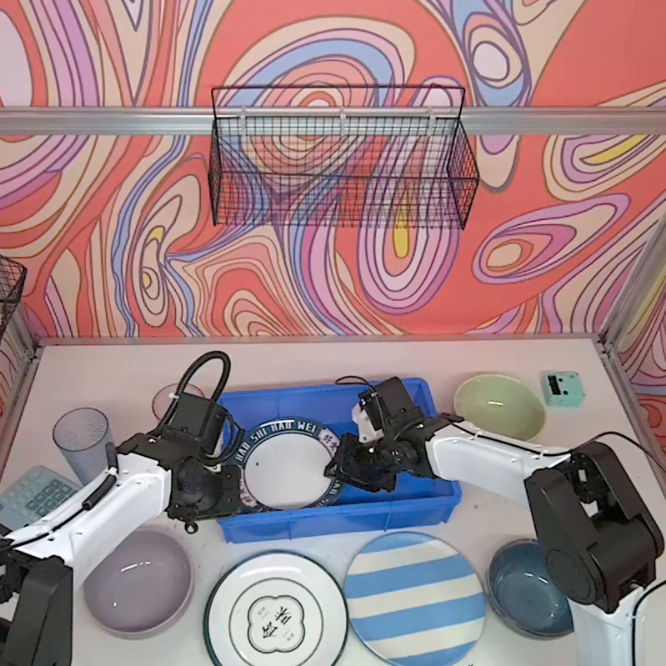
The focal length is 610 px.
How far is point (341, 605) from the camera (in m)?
0.858
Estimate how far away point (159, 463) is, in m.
0.628
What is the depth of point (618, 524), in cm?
56.5
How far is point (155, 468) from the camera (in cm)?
61.6
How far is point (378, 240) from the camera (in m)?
1.129
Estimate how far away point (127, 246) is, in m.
1.117
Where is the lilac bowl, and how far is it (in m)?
(144, 588), 0.869 m
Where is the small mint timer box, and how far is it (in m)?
(564, 388), 1.135 m
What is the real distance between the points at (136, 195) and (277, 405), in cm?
43.3
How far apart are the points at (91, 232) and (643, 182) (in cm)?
95.9
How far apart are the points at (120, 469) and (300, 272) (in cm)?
67.5
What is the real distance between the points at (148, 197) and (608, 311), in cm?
93.3
